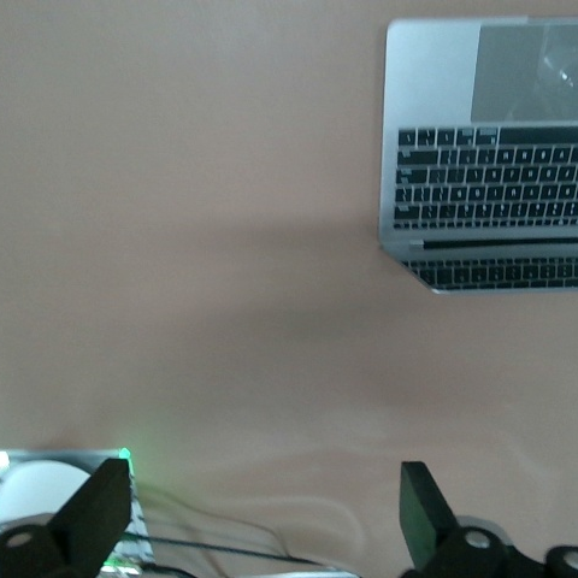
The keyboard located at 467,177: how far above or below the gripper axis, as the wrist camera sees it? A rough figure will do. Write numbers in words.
fifteen centimetres up
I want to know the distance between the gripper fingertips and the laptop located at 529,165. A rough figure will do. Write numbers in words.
forty-three centimetres
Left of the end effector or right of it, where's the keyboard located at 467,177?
right
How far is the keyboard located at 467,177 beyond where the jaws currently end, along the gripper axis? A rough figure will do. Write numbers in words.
thirty-two centimetres
